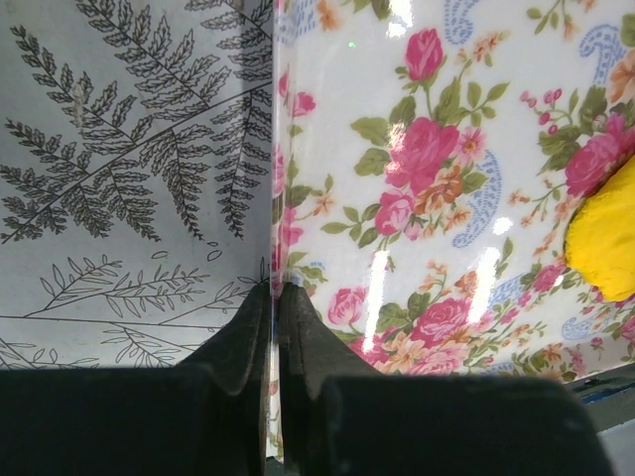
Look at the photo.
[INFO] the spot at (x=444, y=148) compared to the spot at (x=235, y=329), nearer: spot at (x=235, y=329)
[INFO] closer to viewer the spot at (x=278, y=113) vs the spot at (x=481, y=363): spot at (x=278, y=113)
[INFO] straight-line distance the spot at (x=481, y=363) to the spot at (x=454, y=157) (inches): 5
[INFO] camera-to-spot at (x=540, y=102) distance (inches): 6
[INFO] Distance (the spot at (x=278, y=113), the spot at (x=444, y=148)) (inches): 2
